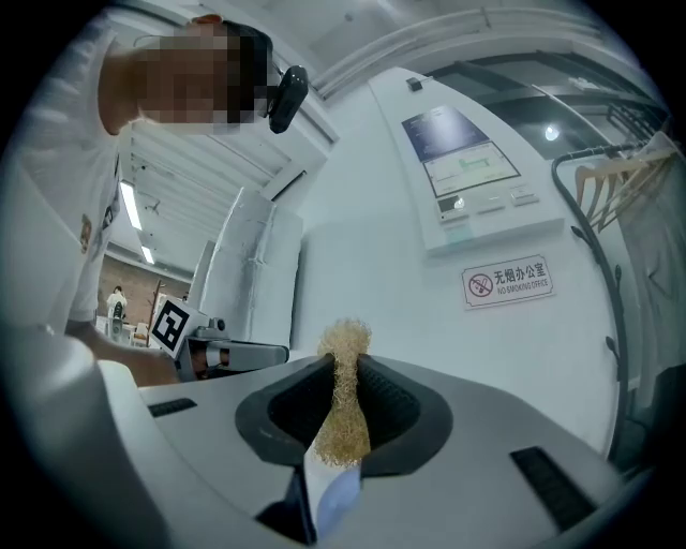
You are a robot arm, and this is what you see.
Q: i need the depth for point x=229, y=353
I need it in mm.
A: I'd say 163 millimeters.
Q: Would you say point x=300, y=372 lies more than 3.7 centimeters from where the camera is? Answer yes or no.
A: Yes
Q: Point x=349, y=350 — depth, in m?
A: It's 0.105 meters away.
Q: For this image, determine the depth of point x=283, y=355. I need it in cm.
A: Maybe 19.0 centimeters.
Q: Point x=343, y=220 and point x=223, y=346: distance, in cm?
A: ~71.2 centimeters
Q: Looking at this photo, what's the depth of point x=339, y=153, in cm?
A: It's roughly 105.7 centimeters from the lens.
